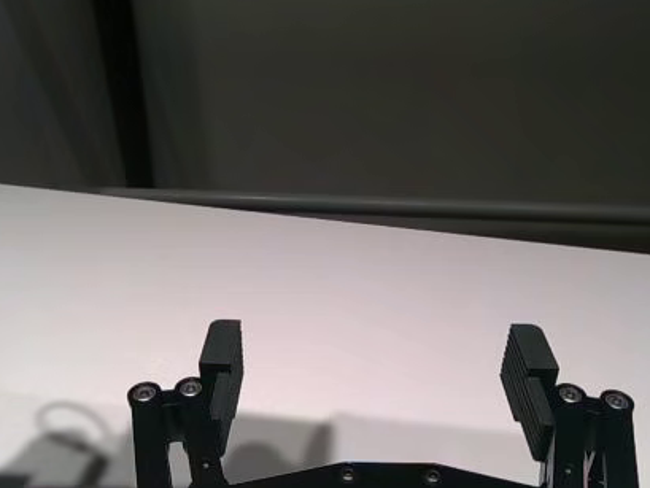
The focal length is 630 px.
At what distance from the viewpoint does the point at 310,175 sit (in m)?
0.969

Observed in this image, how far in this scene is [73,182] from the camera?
871 mm

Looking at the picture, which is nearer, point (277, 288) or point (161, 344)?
point (161, 344)

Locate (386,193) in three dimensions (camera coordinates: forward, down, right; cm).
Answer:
(96.9, -7.8, 9.6)

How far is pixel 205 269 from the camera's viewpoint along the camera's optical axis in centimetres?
41.8

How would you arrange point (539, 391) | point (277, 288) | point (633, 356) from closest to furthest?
point (539, 391) → point (633, 356) → point (277, 288)

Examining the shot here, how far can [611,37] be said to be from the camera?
815 mm

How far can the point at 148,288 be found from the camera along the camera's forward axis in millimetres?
399

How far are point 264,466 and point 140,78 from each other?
808mm

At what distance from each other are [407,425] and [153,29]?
777 mm

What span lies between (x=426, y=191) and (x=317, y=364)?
0.662 m

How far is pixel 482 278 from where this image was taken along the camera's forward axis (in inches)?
15.93

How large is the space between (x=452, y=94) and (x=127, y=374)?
0.678 metres

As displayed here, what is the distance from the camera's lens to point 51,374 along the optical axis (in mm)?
328

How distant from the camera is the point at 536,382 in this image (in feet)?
0.502

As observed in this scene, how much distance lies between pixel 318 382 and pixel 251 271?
11.8 centimetres

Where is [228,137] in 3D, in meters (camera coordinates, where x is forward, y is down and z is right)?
(0.956, -0.161, -0.147)

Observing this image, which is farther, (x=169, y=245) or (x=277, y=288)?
(x=169, y=245)

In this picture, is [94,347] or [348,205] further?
[348,205]

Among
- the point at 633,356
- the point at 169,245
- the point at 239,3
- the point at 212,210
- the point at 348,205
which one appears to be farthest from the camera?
the point at 239,3

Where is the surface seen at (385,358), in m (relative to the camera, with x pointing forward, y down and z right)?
(0.337, 0.062, 0.033)

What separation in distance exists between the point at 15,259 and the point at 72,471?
8.20 inches

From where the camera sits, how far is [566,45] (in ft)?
2.715
